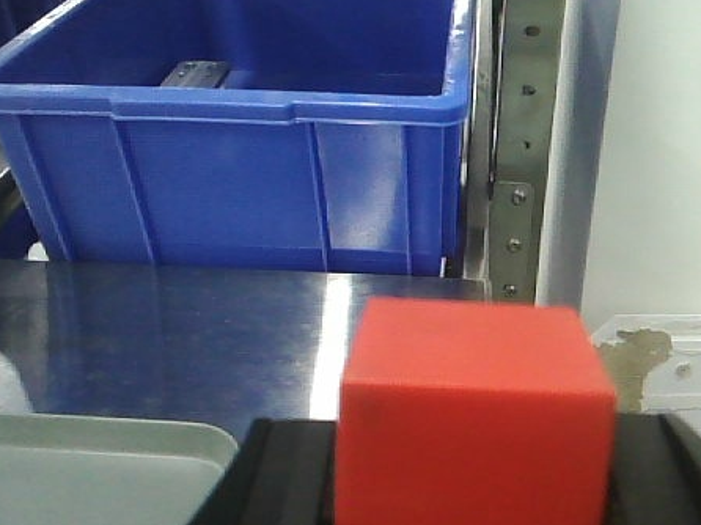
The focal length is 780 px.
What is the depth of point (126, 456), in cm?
40.5
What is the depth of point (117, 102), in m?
0.507
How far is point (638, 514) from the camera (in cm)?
10.1
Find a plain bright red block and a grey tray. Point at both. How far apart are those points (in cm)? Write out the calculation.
Plain bright red block: pixel (475, 425), depth ≈ 8.9 cm
Grey tray: pixel (74, 503), depth ≈ 37.5 cm
Gap across the image ≈ 21.1 cm
Depth gap = 37.5 − 8.9 = 28.6 cm
Total distance = √(gap across the image² + depth gap²) = √(21.1² + 28.6²) = 35.5 cm
